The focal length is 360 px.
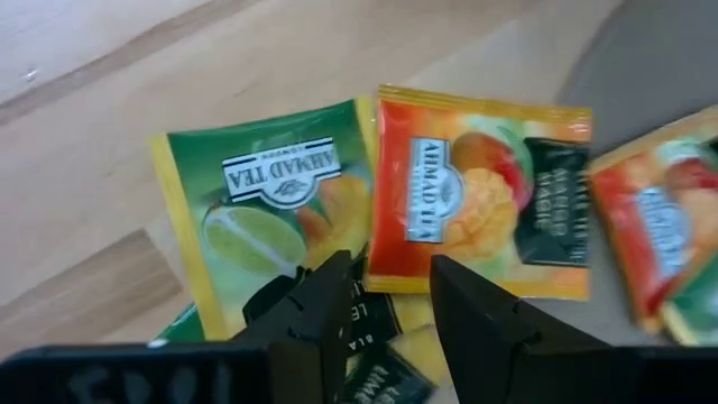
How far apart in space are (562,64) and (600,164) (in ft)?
0.126

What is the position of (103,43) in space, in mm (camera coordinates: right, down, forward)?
(-76, -48, 106)

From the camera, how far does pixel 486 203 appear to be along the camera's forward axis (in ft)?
0.385

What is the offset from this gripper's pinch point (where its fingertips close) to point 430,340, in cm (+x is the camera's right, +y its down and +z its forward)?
(1.2, 2.4, 0.6)

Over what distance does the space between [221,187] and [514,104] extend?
0.100 metres

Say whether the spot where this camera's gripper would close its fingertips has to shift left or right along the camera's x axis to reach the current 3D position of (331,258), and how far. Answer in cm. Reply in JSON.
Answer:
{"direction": "left", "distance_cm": 1.9}

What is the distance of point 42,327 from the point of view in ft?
0.329

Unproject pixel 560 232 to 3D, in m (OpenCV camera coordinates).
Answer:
(0.067, 0.009, 0.122)

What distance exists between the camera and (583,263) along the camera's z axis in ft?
0.403

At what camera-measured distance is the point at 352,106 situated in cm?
11.6

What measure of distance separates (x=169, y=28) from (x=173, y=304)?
8.3 cm

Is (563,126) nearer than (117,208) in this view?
No

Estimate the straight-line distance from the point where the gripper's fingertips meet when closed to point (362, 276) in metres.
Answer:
0.011

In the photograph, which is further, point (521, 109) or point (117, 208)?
point (521, 109)

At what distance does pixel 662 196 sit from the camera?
0.424ft

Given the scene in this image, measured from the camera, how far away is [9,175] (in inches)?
3.95

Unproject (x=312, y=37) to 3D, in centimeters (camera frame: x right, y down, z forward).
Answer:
(-1.6, -5.4, 11.6)

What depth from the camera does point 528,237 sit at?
0.394 ft

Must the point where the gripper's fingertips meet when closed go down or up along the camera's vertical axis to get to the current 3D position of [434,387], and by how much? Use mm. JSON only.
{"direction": "down", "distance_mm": 39}

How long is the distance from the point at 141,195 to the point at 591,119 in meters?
0.153

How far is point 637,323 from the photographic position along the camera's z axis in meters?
0.129

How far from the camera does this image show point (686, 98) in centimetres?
13.8

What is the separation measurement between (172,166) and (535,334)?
103mm

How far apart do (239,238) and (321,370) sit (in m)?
0.057
